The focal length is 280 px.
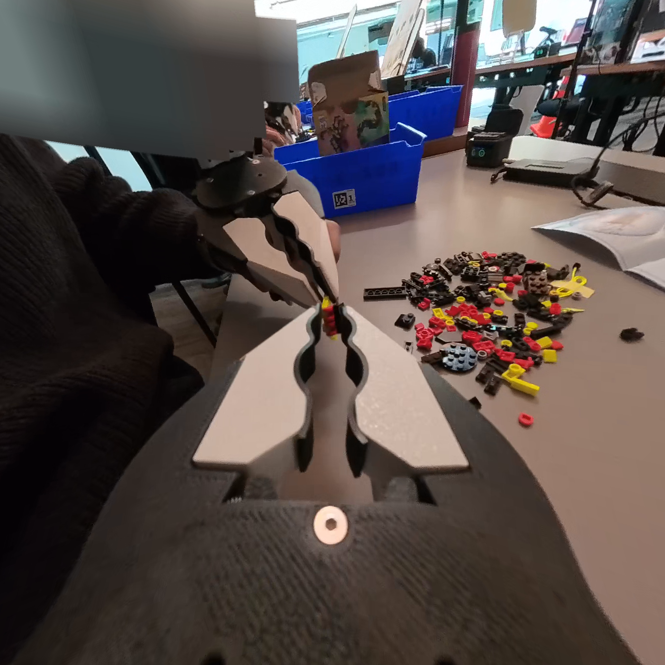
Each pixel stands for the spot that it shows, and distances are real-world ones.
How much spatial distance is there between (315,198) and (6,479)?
237 millimetres

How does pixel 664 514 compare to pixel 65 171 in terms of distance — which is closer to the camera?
pixel 664 514

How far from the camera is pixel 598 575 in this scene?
5.16 inches

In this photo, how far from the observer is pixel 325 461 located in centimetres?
19.2

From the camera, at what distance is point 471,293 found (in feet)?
0.947

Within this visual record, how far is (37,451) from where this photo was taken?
0.492ft

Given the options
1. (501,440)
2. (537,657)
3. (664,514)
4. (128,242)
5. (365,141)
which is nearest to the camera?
(537,657)

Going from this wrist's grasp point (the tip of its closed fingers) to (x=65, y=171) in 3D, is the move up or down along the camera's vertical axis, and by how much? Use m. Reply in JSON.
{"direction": "up", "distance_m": 0.152}

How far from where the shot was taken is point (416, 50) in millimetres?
4042

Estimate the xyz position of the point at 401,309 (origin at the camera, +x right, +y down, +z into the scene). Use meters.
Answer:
(0.074, -0.025, 0.299)

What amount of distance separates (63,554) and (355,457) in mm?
180

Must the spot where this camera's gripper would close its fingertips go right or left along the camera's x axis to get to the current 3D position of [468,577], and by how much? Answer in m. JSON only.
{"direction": "right", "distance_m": 0.021}

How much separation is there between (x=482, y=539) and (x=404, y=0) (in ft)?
5.498

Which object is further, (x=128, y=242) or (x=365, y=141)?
(x=365, y=141)

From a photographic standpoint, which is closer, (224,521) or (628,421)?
(224,521)

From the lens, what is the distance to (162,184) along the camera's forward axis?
1.043 meters

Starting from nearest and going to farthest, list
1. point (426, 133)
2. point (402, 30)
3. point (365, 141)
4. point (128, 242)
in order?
point (128, 242) → point (365, 141) → point (426, 133) → point (402, 30)

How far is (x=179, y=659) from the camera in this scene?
0.120 ft

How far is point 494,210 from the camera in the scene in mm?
444

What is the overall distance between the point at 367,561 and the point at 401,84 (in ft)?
4.102

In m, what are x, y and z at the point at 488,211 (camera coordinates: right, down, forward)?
(0.246, -0.191, 0.442)

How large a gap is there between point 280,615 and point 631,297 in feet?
1.196

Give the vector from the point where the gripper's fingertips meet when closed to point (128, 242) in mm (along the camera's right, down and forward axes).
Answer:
(-237, -90, 172)

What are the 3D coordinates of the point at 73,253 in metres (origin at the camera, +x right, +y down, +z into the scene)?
(-0.236, -0.072, 0.254)

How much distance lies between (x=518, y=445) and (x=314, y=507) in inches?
7.11

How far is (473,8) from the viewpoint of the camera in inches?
170.23

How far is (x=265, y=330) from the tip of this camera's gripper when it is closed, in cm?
17.5
